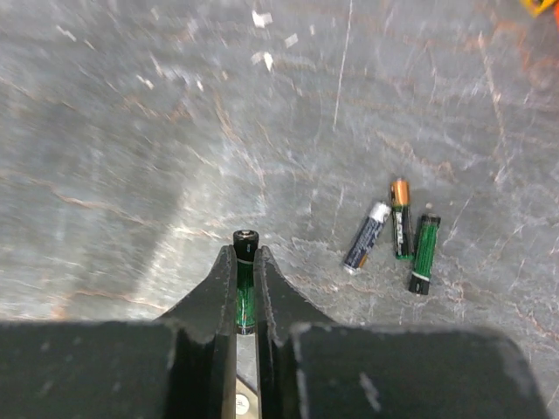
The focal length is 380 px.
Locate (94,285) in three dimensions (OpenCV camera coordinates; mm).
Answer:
(-112, 46, 220)

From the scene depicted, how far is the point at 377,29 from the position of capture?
0.709 ft

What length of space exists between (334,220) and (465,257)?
73mm

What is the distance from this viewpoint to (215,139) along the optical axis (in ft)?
0.717

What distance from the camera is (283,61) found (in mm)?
218

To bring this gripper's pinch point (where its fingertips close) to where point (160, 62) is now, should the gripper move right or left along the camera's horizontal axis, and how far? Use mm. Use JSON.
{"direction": "left", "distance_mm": 59}

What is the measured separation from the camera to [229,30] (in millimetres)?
220

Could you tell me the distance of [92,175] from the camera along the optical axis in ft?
0.726

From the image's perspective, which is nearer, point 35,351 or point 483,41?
point 35,351

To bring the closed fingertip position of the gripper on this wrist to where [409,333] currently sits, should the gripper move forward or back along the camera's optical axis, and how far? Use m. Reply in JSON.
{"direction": "back", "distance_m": 0.114}

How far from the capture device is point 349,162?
0.707ft

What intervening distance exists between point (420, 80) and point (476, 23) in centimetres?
4.3

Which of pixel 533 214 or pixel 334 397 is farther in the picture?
pixel 533 214

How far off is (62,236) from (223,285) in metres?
0.170

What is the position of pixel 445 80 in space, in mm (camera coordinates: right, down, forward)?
(91, -71, 214)

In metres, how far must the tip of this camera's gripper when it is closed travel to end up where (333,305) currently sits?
0.086

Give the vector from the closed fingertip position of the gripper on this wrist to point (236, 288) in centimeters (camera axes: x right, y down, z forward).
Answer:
(0.1, 0.4, -4.6)

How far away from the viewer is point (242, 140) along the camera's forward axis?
218mm

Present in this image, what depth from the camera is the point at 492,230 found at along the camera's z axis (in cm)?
21.2

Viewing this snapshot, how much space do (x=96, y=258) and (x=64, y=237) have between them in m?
0.025

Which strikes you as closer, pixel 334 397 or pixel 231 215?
pixel 334 397

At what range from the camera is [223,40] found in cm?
22.0

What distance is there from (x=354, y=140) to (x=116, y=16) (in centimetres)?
16.2

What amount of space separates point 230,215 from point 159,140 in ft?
0.202

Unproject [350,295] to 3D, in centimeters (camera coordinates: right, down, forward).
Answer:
(3.9, 4.8, 21.4)
